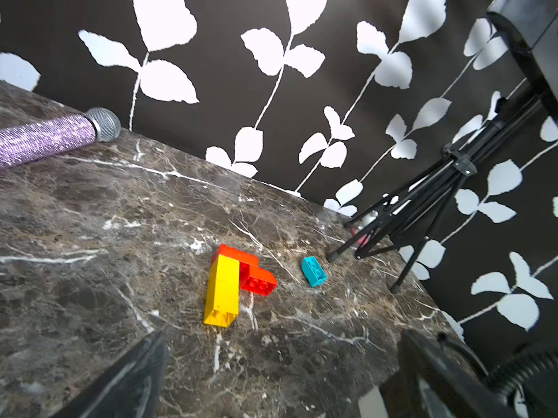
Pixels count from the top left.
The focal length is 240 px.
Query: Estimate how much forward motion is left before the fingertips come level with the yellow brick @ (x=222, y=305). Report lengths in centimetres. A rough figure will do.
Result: 14
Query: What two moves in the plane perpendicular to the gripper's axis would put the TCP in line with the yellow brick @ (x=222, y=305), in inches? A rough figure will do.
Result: 3 left, 5 down
